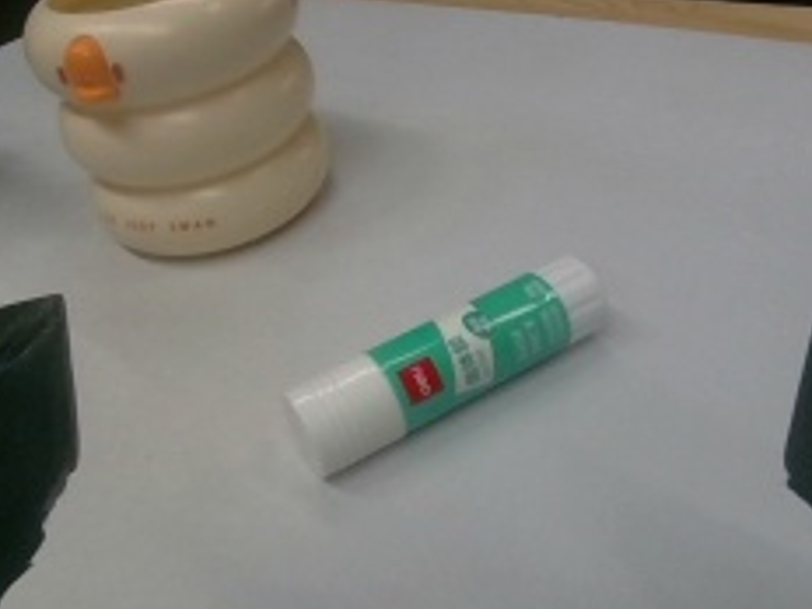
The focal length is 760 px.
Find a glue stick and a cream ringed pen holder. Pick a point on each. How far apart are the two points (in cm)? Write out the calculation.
Glue stick: pixel (418, 376), depth ~ 20.3 cm
Cream ringed pen holder: pixel (166, 50), depth ~ 24.9 cm
Offset in the image plane ~ 12.8 cm
Depth offset = 24.9 - 20.3 = 4.6 cm
Straight-line distance = sqrt(offset in the image plane**2 + depth offset**2) = sqrt(12.8**2 + 4.6**2) = 13.6 cm
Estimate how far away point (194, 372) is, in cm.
25.3
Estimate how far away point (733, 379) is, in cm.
21.1
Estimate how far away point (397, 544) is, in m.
0.19
